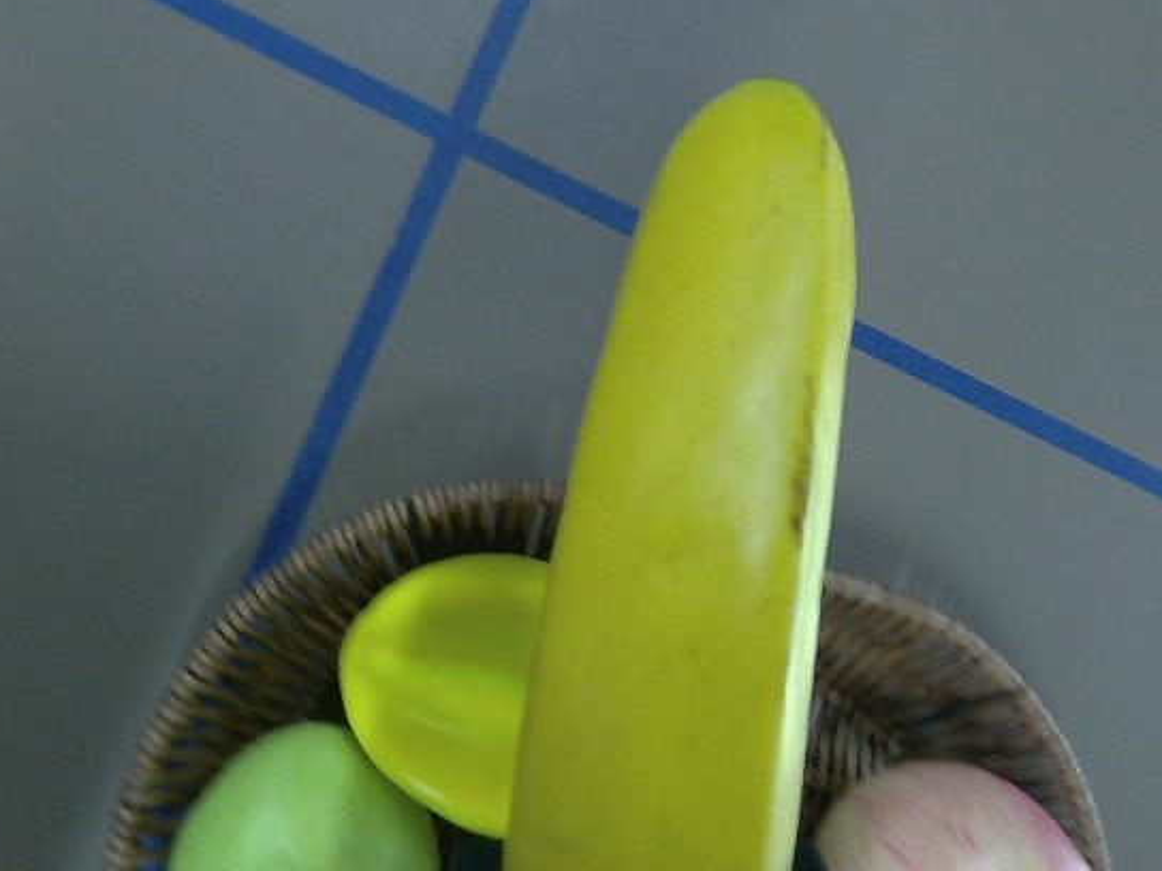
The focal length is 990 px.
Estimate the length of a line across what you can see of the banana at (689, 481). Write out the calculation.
Real size ≈ 3.8 cm
Opposite edges: (573, 466), (831, 500)
Size in the image = √((831 − 573)² + (500 − 466)²) = 260 px
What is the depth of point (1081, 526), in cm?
38.4
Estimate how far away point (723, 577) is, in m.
0.132
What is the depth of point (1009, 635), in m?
0.374
